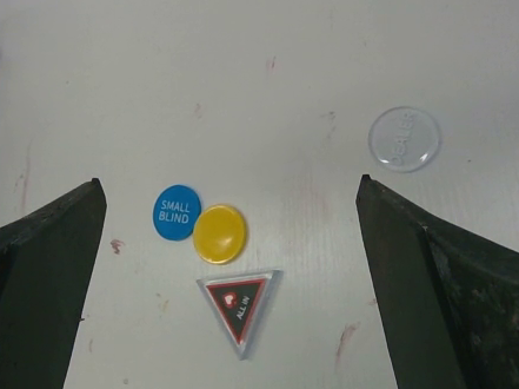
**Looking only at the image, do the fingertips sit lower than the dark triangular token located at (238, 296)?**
No.

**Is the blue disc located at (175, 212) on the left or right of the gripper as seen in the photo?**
left

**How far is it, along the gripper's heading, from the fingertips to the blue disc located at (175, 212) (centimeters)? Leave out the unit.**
13.1

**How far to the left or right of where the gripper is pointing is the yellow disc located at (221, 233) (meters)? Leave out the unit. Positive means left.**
0.016

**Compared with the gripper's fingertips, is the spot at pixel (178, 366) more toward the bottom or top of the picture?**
Bottom.

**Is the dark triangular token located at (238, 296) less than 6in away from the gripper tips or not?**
No.

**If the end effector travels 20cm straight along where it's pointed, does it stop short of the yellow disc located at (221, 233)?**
No.

